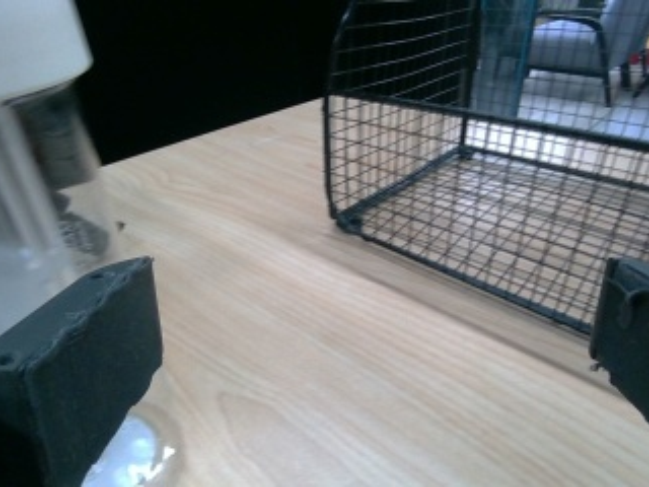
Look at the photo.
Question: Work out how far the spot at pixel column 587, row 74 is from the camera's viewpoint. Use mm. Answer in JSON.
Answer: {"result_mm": 2745}

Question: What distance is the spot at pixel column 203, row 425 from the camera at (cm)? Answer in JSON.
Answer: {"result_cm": 18.9}

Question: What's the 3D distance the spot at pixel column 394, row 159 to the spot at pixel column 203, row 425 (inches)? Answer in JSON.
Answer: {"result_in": 12.2}

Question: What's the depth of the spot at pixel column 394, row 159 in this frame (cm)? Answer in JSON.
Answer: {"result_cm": 42.6}

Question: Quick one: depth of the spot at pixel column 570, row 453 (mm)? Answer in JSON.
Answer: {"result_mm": 168}

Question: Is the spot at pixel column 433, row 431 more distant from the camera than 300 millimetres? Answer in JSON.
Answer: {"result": false}

